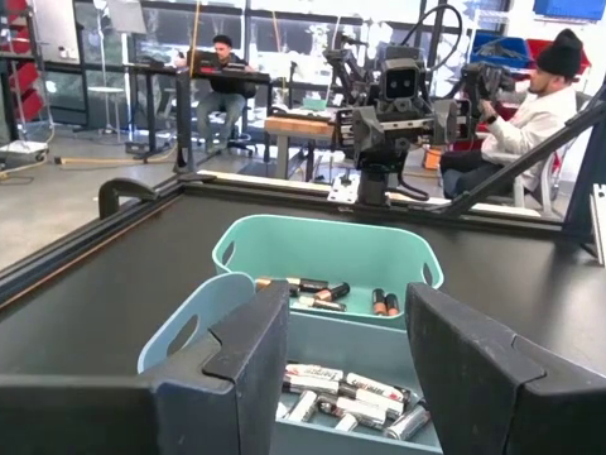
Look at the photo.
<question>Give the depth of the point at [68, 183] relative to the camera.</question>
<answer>around 3285 mm</answer>
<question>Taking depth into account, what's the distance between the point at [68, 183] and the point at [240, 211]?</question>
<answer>around 3069 mm</answer>
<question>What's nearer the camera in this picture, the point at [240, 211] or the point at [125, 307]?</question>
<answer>the point at [125, 307]</answer>
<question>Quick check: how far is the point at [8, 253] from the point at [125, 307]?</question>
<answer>around 2131 mm</answer>
